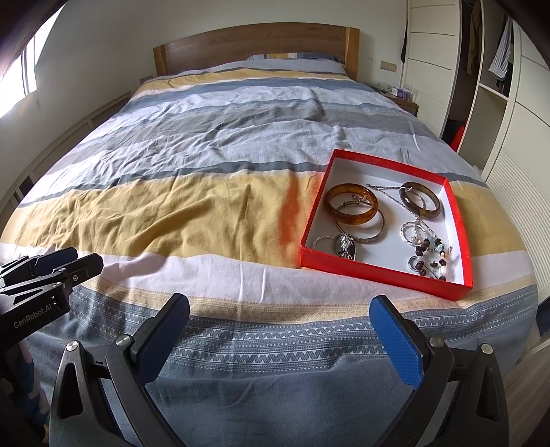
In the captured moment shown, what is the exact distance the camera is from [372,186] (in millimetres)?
308

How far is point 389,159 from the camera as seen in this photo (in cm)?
34.9

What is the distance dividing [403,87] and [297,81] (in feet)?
4.175

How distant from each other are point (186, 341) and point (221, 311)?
0.047 metres

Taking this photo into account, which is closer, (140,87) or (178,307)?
(178,307)

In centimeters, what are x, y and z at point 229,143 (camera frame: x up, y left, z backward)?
(19.2, 10.6, -41.2)

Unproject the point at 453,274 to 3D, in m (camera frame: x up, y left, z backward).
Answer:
(-0.051, -0.222, -0.199)

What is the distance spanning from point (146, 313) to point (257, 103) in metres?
0.676

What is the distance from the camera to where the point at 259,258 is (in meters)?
0.235

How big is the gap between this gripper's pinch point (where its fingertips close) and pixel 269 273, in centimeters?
7.6

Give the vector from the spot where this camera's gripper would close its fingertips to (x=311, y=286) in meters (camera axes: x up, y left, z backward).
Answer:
(-0.014, -0.030, -0.070)

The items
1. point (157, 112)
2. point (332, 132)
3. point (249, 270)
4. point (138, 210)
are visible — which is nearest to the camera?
point (249, 270)

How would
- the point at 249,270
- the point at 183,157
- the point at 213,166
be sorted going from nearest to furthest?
1. the point at 249,270
2. the point at 213,166
3. the point at 183,157

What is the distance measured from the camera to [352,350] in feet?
0.492

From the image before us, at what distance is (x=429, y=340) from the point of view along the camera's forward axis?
0.060 metres

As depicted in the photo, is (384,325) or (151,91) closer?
(384,325)

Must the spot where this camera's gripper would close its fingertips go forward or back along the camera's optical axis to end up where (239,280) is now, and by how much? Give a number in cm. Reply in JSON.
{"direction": "forward", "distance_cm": 7.5}

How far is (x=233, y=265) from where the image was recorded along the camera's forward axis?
214mm

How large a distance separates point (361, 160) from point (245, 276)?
258 mm

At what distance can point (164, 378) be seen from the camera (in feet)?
0.434

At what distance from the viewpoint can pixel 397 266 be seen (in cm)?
22.0

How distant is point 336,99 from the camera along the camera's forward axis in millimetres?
658

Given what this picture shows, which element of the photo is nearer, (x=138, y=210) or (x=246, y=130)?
(x=138, y=210)

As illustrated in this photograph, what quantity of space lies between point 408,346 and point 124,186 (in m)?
0.477

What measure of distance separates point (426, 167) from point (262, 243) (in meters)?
0.360

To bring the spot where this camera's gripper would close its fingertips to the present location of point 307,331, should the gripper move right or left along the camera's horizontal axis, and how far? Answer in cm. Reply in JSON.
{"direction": "right", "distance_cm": 2.3}

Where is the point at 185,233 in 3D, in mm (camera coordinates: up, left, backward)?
(2, 122, -256)
